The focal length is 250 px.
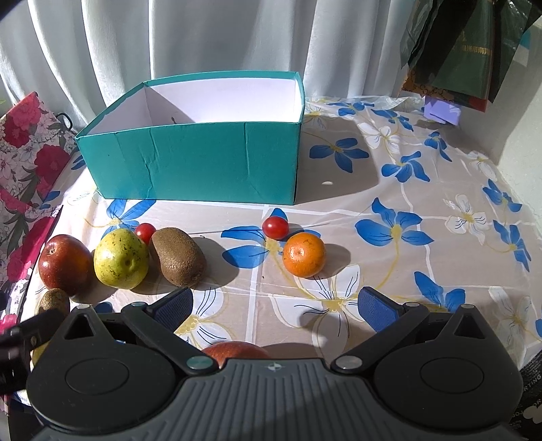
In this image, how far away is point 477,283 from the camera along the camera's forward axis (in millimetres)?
232

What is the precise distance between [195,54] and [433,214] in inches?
20.97

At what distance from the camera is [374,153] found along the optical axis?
0.395 meters

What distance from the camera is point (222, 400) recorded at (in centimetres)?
4.3

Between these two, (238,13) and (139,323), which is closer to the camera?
(139,323)

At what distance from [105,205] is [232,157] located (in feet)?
0.694

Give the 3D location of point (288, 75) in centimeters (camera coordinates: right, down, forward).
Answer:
(2.4, -24.9, 36.0)

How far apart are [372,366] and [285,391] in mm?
24

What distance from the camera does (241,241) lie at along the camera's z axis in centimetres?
27.3

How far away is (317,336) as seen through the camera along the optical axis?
20.8cm

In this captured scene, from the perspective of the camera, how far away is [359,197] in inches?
12.59

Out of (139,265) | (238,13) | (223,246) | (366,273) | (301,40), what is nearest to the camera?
(139,265)

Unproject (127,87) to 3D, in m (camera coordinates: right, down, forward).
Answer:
(-0.322, -0.310, 0.427)

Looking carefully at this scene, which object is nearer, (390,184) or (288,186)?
(288,186)

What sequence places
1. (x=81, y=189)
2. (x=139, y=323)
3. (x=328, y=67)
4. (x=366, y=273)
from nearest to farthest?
(x=139, y=323) < (x=366, y=273) < (x=81, y=189) < (x=328, y=67)

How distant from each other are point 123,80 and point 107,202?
0.308 meters

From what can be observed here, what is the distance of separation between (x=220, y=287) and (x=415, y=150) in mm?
414

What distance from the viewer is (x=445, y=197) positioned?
330 millimetres

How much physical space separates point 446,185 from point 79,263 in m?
0.525

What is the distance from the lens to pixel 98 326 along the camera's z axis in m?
0.063

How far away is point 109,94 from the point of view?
424 millimetres

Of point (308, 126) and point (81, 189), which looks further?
point (308, 126)

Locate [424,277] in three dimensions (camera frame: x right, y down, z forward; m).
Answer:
(0.168, 0.055, 0.243)
